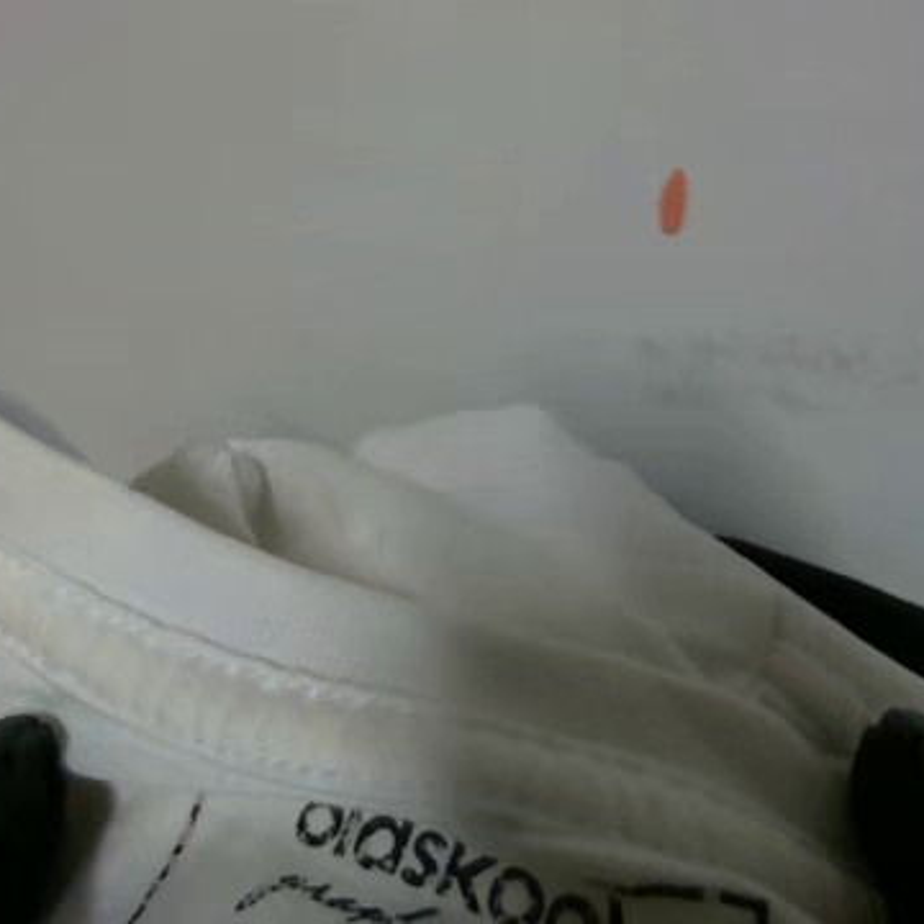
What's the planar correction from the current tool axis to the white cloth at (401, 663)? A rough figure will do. Left by 6 millimetres, up by 10 millimetres.
